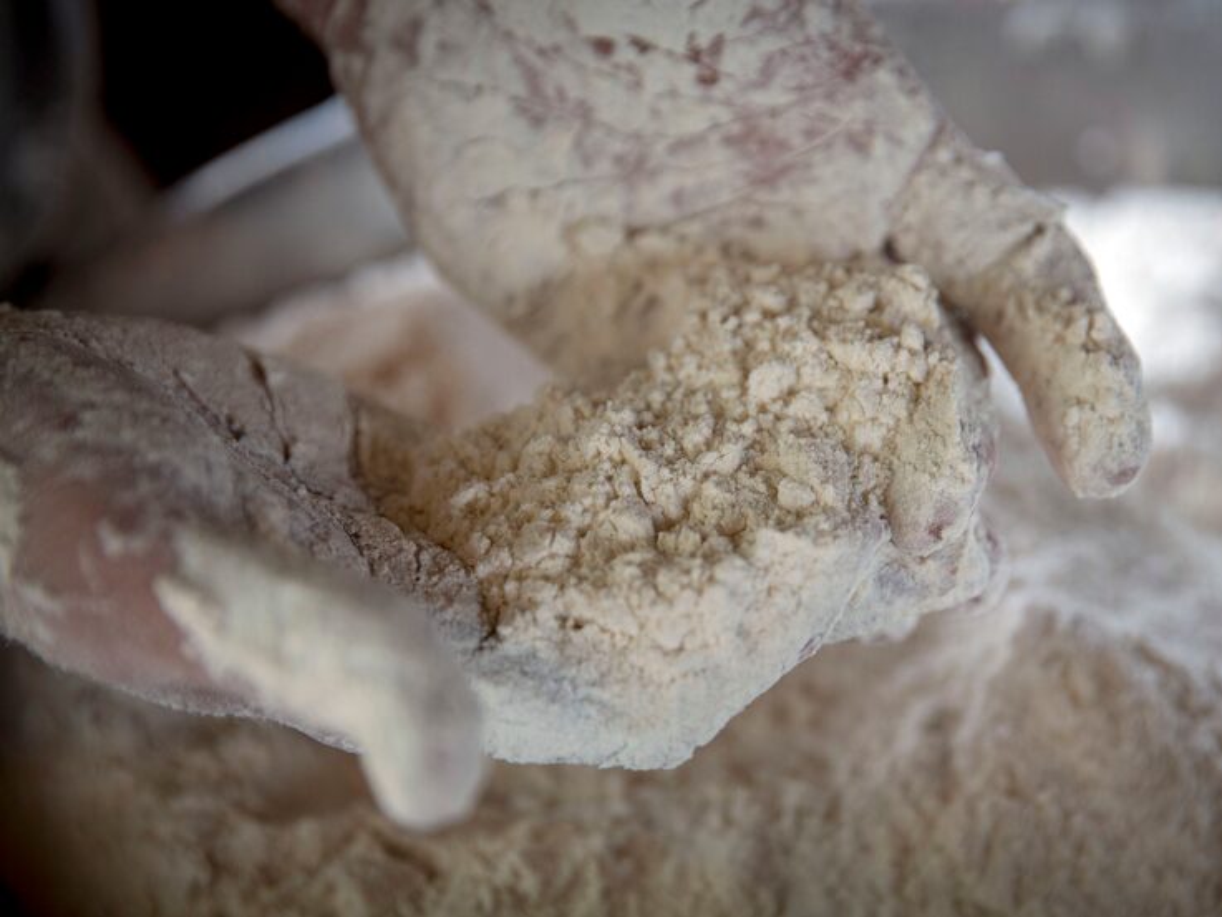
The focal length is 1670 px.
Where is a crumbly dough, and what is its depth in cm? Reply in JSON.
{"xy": [712, 509], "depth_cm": 29.3}
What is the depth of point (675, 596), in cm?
28.1
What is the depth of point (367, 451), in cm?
34.2
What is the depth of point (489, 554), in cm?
29.2
